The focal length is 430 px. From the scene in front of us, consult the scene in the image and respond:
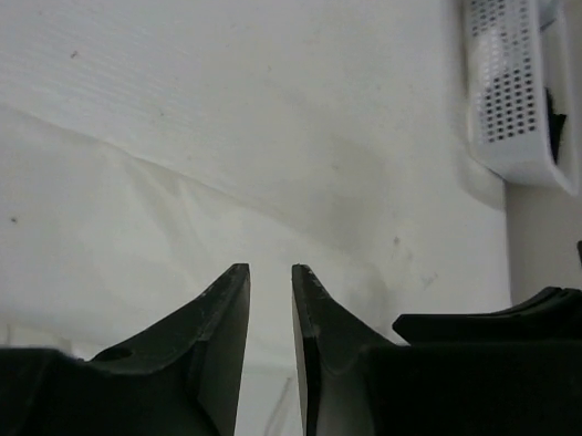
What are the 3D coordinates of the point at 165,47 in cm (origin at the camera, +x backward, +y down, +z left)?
(-26.2, -10.4, 7.7)

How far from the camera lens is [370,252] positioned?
1.341 ft

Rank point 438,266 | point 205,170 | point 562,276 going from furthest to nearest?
1. point 562,276
2. point 438,266
3. point 205,170

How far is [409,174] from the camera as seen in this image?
1.595ft

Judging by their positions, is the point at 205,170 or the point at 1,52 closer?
the point at 1,52

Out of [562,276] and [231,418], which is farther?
[562,276]

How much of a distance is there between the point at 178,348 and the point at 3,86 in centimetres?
18.3

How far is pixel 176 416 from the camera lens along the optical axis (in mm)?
64

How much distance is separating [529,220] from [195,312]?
785 mm

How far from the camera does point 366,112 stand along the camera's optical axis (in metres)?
0.430

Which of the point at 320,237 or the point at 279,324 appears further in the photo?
the point at 320,237

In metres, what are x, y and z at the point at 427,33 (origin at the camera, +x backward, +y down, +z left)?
(-0.563, -0.238, -0.177)

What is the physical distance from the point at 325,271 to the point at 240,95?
6.06 inches

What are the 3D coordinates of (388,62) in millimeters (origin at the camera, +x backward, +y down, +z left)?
(-475, -170, -107)

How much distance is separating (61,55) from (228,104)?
0.109 m

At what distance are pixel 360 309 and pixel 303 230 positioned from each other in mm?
101

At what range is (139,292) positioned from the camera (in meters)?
0.233

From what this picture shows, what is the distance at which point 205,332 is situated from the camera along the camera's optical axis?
86 mm

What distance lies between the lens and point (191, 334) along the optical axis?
84 millimetres

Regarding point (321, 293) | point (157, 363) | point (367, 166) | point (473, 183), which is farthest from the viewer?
point (473, 183)

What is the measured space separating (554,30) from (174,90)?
76.1 cm

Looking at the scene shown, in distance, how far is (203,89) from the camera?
0.280m

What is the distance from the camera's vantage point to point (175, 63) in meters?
0.267
